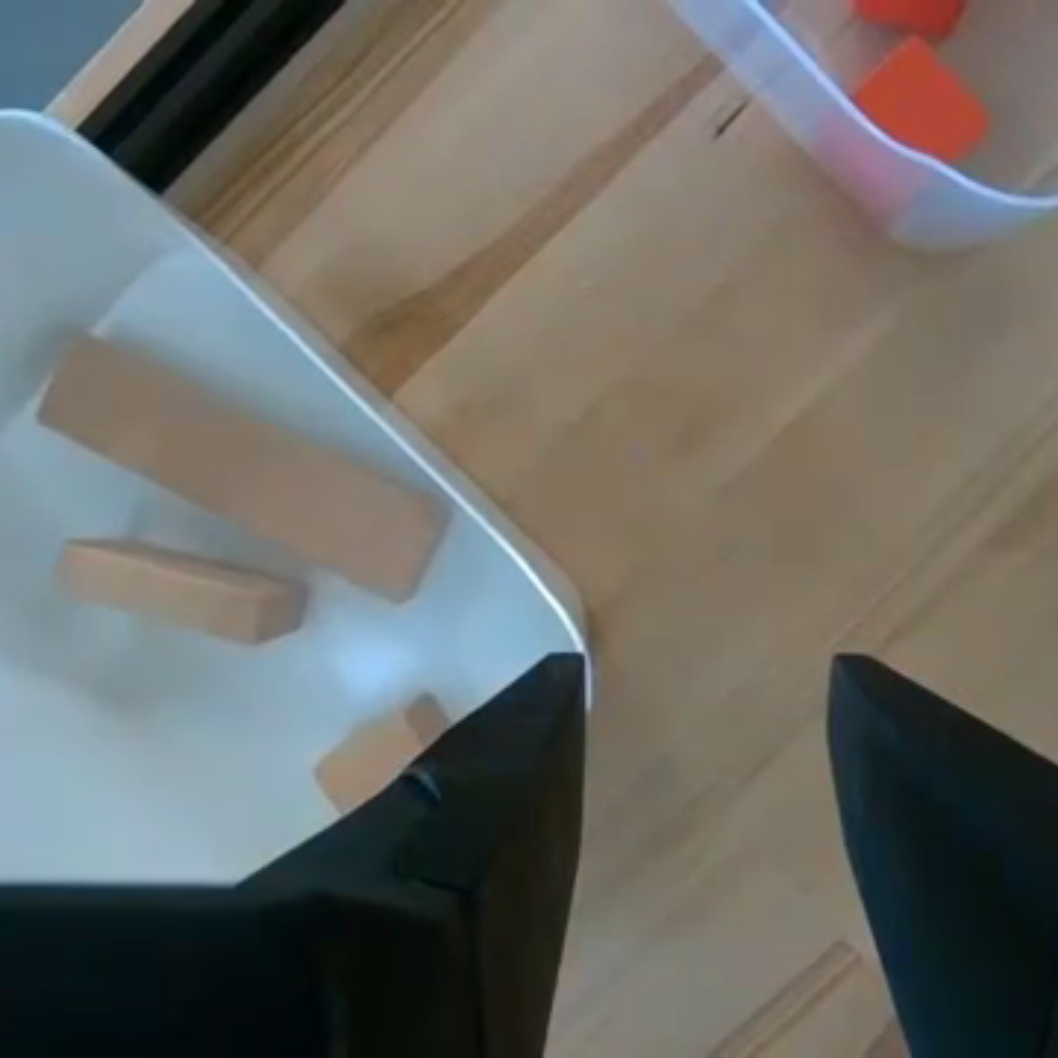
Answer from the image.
Report the depth value at the plain wood block at [121, 407].
Its depth is about 28.5 centimeters.
What's the minimum gripper opening that fits around the plain wood block at [121, 407]?
Approximately 3.0 centimeters.
Compute the real length of the plain wood block at [121, 407].
Best guess, 12.5 centimeters.
